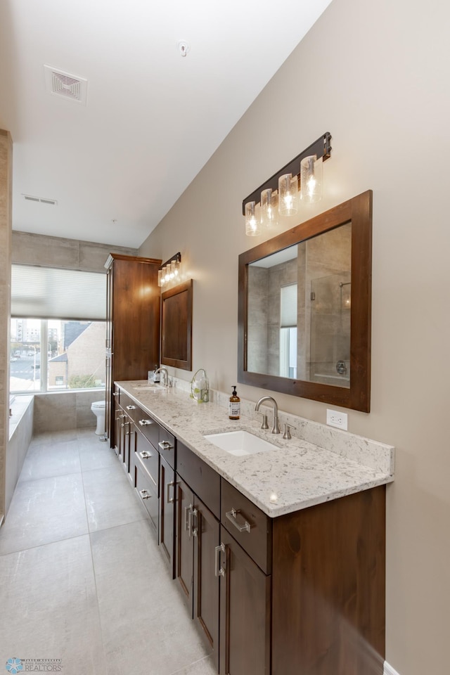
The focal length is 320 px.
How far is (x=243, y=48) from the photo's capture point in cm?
170

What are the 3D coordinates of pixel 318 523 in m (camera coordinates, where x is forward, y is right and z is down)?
(1.01, 0.30, 0.59)

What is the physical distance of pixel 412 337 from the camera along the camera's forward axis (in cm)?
111

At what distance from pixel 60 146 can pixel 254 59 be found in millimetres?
1690

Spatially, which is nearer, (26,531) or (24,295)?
(26,531)

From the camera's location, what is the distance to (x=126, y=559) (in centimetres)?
202

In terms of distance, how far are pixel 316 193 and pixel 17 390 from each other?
4.99 metres

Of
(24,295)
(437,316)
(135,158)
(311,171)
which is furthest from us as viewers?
(24,295)

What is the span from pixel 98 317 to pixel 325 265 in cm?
444

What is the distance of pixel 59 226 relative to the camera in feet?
14.2

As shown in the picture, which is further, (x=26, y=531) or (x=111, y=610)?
(x=26, y=531)

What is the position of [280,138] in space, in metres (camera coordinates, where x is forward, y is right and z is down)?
(1.78, 0.31, -1.11)

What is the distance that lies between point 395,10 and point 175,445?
2.04 meters

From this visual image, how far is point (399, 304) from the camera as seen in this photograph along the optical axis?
115cm

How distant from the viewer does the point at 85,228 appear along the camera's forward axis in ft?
14.4

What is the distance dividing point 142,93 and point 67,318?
3716 mm

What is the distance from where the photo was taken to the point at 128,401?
3041 millimetres

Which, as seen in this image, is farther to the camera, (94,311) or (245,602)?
(94,311)

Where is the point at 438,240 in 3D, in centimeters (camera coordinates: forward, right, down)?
(104, 69, -32)

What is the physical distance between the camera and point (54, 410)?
188 inches

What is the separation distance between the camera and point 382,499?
1173 mm

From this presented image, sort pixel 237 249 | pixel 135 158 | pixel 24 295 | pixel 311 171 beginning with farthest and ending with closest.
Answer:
pixel 24 295 > pixel 135 158 > pixel 237 249 > pixel 311 171

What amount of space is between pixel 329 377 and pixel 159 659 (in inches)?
56.2
